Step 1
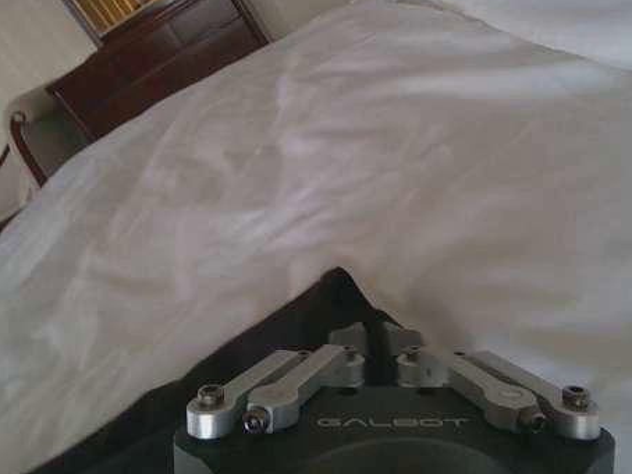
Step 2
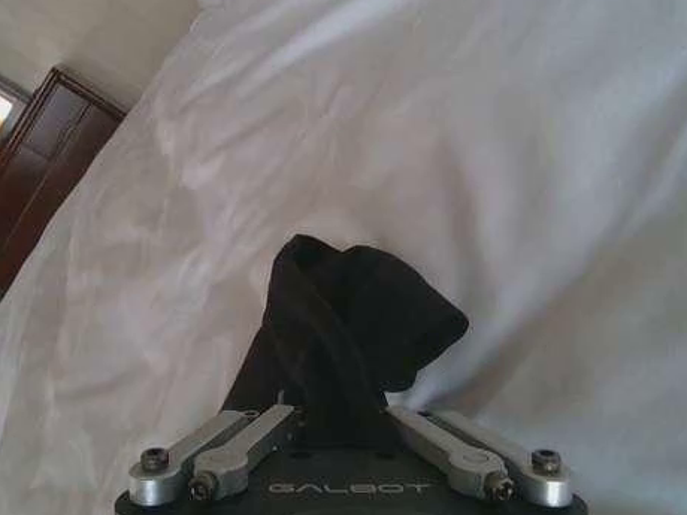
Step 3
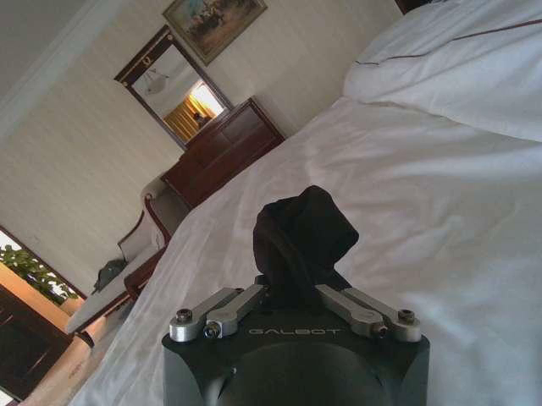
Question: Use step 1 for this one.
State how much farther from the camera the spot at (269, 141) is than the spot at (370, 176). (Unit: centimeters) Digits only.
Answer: 22.3

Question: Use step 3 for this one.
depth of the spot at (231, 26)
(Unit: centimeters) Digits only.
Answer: 318.6

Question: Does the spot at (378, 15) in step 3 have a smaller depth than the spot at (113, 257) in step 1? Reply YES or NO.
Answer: NO

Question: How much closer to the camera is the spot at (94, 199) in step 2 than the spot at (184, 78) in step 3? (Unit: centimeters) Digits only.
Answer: 230.7

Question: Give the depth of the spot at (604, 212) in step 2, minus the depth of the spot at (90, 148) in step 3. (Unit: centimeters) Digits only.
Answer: -342.5

